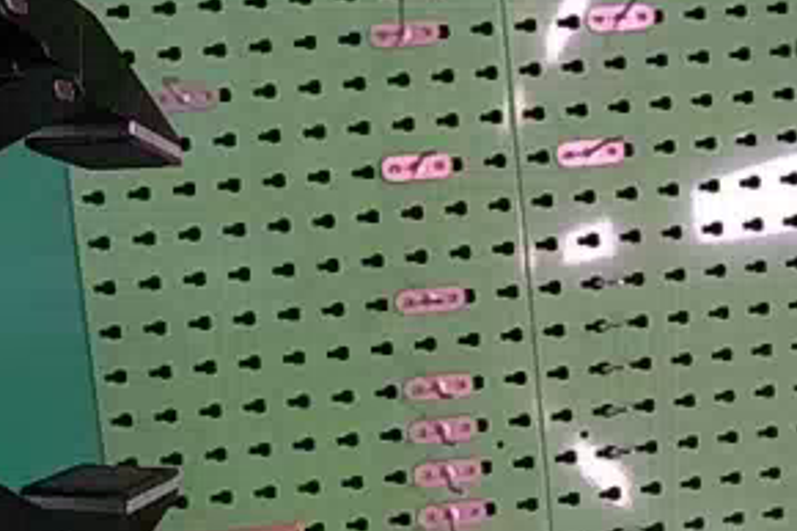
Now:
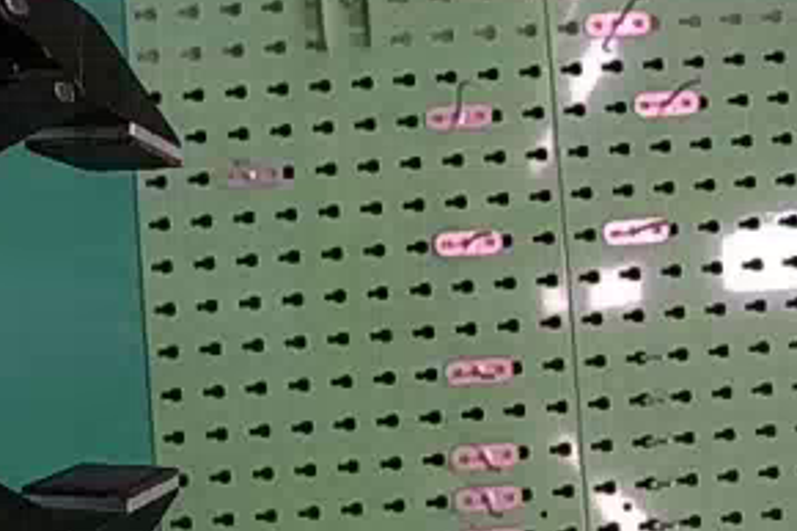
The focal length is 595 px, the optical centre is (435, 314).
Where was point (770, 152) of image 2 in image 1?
[727, 69]
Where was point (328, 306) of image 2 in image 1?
[272, 236]
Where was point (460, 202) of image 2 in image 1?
[407, 124]
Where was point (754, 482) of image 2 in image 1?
[710, 406]
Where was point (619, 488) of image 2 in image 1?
[576, 416]
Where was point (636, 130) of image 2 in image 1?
[589, 46]
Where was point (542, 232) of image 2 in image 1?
[494, 154]
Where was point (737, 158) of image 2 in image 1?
[694, 75]
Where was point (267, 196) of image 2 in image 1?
[203, 121]
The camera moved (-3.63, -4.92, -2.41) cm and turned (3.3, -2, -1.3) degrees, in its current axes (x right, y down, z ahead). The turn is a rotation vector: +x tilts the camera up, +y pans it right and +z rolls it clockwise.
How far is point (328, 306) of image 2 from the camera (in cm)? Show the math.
In image 1: (272, 236)
Lens distortion: small
With the camera's turn undone = (272, 236) rotated by (-3.3, 2, 1.3) degrees = (296, 268)
Shift in y = 268 - 306 = -38 px
Pixels from centre = 268 - 314 = -46 px
Depth = (focal length * move down - pixels from centre * move ahead) / shift = (595 * (-4.92) - (-46) * (-2.41)) / (-38) = (-2927.4 - 110.86) / (-38) = -3038.26 / (-38) = 80.0 cm
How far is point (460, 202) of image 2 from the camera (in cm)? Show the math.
In image 1: (407, 124)
Lens distortion: small
With the camera's turn undone = (407, 124) rotated by (-3.3, 2, 1.3) degrees = (432, 161)
Shift in y = 161 - 202 = -41 px
Pixels from centre = 161 - 314 = -153 px
Depth = (focal length * move down - pixels from centre * move ahead) / shift = (595 * (-4.92) - (-153) * (-2.41)) / (-41) = (-2927.4 - 368.73) / (-41) = -3296.13 / (-41) = 80.4 cm
